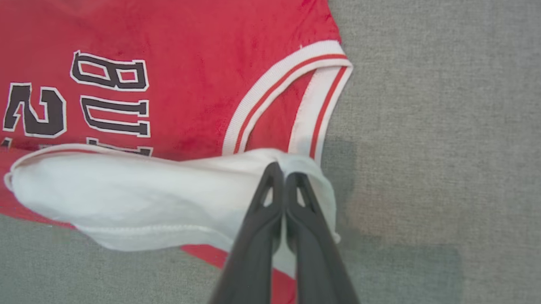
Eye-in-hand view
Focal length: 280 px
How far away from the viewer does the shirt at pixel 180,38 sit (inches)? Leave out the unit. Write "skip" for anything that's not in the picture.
8.1
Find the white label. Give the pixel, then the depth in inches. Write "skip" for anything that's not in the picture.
skip
